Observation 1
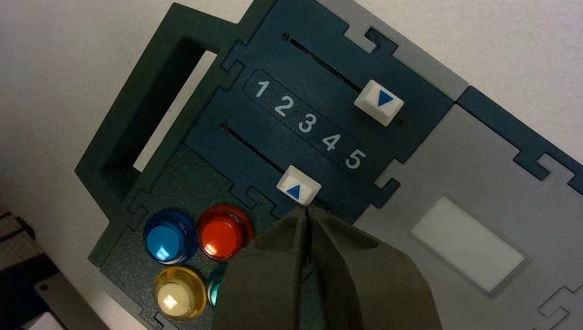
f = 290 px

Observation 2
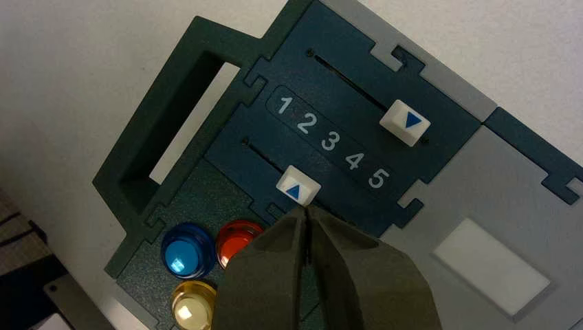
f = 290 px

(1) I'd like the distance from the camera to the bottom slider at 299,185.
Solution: ~14.4 centimeters
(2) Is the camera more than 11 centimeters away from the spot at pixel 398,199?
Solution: Yes
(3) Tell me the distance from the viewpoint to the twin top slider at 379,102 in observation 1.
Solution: ~12.7 centimeters
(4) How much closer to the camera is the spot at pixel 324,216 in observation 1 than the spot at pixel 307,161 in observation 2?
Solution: 2.8 centimeters
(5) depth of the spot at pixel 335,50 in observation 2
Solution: ~14.0 centimeters
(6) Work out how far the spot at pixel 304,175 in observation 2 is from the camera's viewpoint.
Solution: ~14.8 centimeters
